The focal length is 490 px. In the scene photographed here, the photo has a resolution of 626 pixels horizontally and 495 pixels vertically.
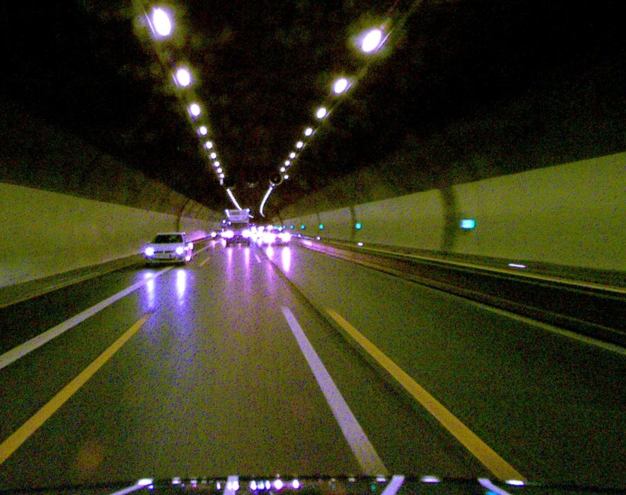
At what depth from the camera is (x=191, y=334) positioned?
754 centimetres

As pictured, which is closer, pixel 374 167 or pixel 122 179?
pixel 122 179

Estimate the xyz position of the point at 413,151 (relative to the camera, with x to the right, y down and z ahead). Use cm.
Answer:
(459, -467, 2472)

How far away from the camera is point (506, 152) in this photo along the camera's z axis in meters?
18.2

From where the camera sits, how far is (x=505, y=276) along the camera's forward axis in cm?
1535

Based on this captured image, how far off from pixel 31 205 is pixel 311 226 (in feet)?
194

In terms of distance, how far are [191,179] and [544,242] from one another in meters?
31.4

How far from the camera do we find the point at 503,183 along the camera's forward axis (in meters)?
19.3

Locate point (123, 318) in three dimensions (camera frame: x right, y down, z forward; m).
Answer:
(-3.66, 1.36, 8.89)

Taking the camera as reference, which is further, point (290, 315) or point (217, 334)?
point (290, 315)

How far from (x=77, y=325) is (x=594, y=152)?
13725mm

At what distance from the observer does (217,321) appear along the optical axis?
8602 millimetres

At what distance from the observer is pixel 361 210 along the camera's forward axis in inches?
1621

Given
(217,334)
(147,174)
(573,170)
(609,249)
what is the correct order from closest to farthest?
(217,334), (609,249), (573,170), (147,174)

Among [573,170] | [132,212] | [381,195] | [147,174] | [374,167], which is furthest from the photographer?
[381,195]

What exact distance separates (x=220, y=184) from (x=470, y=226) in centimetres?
4244

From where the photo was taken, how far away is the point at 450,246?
79.4ft

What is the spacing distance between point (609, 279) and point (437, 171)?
11.6 meters

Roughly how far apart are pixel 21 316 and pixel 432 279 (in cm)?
910

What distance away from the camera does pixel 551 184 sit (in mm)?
16636

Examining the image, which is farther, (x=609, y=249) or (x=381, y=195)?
(x=381, y=195)

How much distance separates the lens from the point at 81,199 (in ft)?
62.8

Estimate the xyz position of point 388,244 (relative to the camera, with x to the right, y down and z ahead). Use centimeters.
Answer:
(454, -20, 3282)
